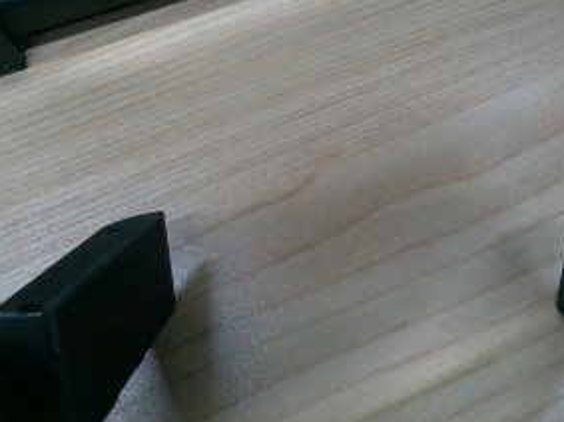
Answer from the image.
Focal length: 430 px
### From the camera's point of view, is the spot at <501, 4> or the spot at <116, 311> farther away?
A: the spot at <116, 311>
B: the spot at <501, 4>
B

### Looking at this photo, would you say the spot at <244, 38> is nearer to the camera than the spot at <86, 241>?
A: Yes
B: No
B

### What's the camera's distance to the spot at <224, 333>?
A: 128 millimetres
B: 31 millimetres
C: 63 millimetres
A

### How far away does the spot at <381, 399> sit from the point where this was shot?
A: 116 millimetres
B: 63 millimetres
A

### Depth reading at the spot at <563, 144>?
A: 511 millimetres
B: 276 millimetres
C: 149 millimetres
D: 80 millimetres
C

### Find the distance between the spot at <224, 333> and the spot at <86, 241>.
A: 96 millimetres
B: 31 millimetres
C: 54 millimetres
C

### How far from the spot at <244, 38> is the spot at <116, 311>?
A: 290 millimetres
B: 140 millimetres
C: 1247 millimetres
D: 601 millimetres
B

